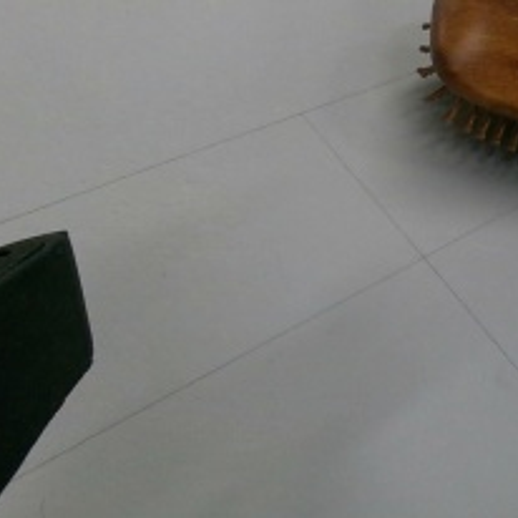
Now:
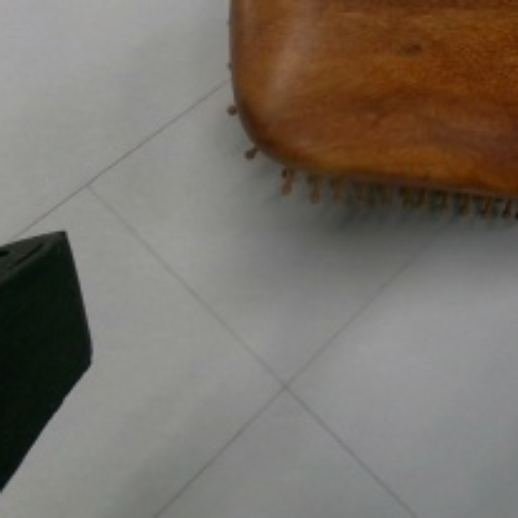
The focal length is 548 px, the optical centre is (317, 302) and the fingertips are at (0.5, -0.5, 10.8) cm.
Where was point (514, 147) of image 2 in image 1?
out of view
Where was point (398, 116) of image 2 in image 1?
out of view
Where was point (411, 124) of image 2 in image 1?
out of view
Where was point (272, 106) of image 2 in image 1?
[458, 53]
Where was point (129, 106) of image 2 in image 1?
[336, 77]
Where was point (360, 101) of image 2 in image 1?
[514, 62]
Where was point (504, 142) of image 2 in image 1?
out of view
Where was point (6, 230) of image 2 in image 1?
[242, 127]
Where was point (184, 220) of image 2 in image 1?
[365, 146]
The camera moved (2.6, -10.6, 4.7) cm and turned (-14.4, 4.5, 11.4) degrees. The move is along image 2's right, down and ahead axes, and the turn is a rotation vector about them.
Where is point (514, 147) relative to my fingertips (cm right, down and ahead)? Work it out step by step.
Match in image 1: out of view, so can't triangulate
Estimated depth ~ 15.4 cm
Right of the camera = (x - centre x) * depth / focal length = (514 - 317) * 15.4 / 548 = 5.5 cm
Down from the camera = (y - centre y) * depth / focal length = (147 - 302) * 15.4 / 548 = -4.4 cm
Offset = (right, down, depth) - fingertips = (5.5, -4.4, 15.4) - (0.5, -0.5, 10.8) = (5.0, -3.9, 4.6) cm
Would closing now pinch that exact spot? no
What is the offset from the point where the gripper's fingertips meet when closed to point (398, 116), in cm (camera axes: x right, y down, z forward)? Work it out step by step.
Match in image 1: out of view, so can't triangulate
Estimated depth ~ 14.5 cm
Right of the camera = (x - centre x) * depth / focal length = (398 - 317) * 14.5 / 548 = 2.1 cm
Down from the camera = (y - centre y) * depth / focal length = (116 - 302) * 14.5 / 548 = -4.9 cm
Offset = (right, down, depth) - fingertips = (2.1, -4.9, 14.5) - (0.5, -0.5, 10.8) = (1.6, -4.4, 3.7) cm
Would closing now pinch that exact spot? no
